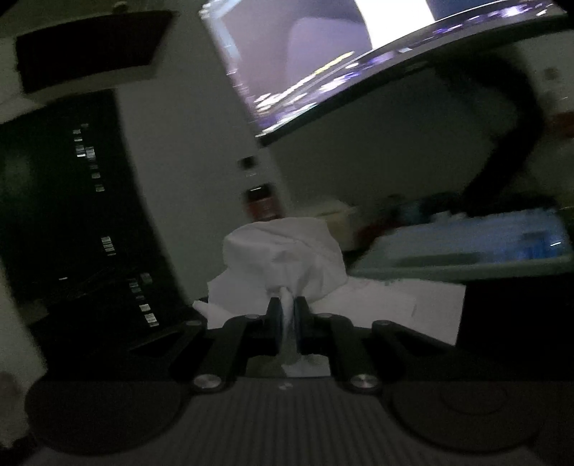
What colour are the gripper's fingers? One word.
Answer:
Black
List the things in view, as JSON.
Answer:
["black two-fingered gripper", "crumpled white sheet", "small dark bottle", "pale flat surface", "tall dark panel"]
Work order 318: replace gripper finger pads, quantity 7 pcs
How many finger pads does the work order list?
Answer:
7 pcs
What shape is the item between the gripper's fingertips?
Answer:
It is a crumpled, irregular shape that is pinched together at the bottom and flares out at the top.
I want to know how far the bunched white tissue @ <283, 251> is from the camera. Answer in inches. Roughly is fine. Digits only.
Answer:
6
